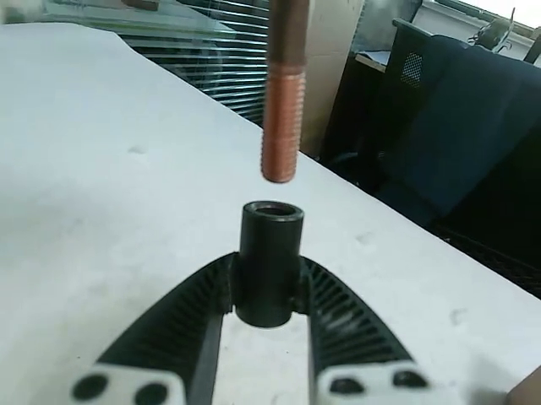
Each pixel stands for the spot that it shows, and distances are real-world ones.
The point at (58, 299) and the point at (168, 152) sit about 8.3 inches from each other.
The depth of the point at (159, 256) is 11.3 inches.
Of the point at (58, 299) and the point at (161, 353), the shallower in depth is the point at (161, 353).
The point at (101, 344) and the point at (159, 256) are 3.2 inches apart.
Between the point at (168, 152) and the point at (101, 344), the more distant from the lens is the point at (168, 152).
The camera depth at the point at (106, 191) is 13.0 inches.
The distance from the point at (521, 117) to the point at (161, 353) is 17.0 inches.
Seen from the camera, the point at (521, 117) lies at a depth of 15.4 inches.
